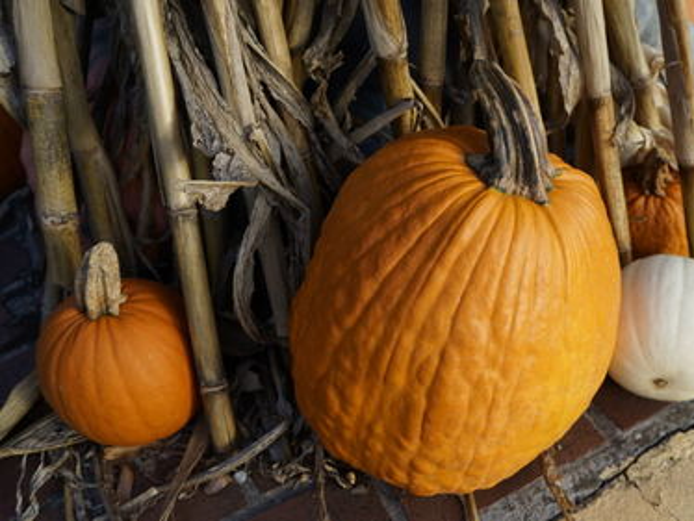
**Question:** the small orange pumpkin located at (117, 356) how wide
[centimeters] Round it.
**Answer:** About 12 cm.

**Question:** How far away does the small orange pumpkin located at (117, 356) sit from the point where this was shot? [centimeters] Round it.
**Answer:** About 106 cm.

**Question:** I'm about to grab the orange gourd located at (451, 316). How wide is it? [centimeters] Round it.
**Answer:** About 29 cm.

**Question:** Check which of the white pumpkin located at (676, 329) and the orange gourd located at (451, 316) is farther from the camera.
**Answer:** The white pumpkin.

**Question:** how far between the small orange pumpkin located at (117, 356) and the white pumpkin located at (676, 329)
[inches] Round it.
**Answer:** About 18 in.

